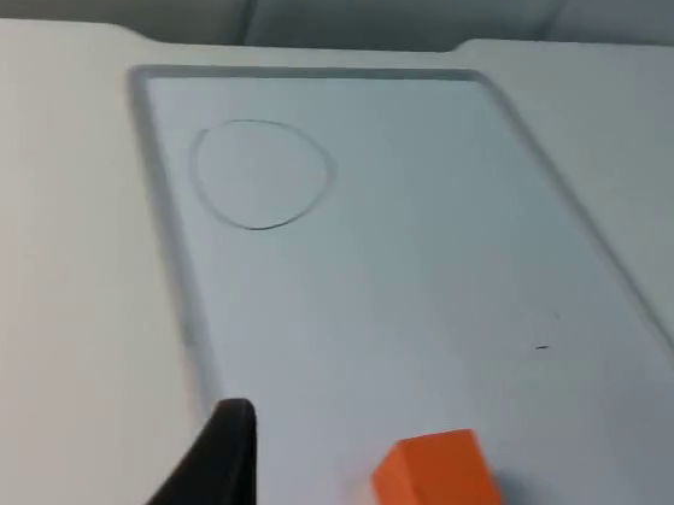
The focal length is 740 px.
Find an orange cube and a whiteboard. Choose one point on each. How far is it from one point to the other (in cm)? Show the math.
Orange cube: at (434, 473), depth ≈ 41.3 cm
Whiteboard: at (391, 276), depth ≈ 57.9 cm
Difference across the image ≈ 10.1 cm
Depth difference = 57.9 − 41.3 = 16.6 cm
Straight-line distance = √(difference across the image² + depth difference²) = √(10.1² + 16.6²) = 19.4 cm
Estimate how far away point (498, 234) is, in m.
0.65
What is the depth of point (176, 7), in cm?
79.2
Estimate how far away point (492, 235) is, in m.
0.64
